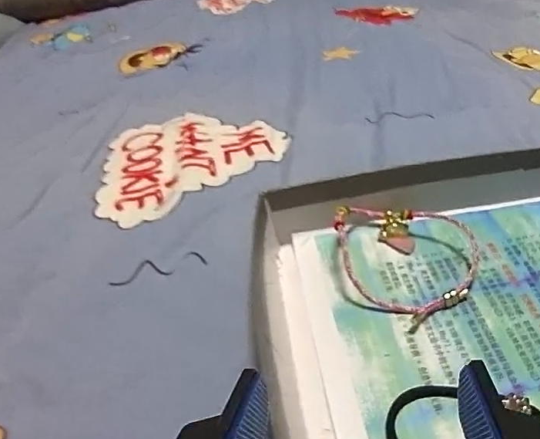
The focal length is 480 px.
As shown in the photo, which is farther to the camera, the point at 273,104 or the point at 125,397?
the point at 273,104

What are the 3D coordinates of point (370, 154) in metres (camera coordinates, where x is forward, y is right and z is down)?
(0.337, 0.071, -0.047)

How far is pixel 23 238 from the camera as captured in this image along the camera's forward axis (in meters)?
0.306

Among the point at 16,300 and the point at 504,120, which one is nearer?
the point at 16,300

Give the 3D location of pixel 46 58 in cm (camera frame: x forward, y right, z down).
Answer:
(67.7, -36.9, -25.9)

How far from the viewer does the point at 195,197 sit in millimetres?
314

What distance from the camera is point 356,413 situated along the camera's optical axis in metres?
0.171

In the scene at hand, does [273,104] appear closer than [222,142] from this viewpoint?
No

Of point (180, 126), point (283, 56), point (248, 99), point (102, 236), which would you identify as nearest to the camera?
point (102, 236)

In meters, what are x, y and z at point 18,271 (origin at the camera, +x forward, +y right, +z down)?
(0.279, -0.167, 0.029)

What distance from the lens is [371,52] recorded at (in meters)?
0.532

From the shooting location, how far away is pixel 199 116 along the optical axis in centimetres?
42.2

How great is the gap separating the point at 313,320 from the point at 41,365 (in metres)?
0.144

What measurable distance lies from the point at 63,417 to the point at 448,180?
23.9cm

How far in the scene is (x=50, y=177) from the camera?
36.9 centimetres

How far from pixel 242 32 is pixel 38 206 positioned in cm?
42.2

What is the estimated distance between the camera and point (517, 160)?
0.834ft

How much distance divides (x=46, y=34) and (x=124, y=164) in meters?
0.613

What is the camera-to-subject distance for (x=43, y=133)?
1.461 ft

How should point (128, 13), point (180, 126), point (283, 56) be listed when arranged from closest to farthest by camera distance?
point (180, 126) < point (283, 56) < point (128, 13)

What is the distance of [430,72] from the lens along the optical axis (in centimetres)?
46.0

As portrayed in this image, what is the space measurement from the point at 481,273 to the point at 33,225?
29.8 centimetres

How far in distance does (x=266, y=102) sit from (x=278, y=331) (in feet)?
0.923
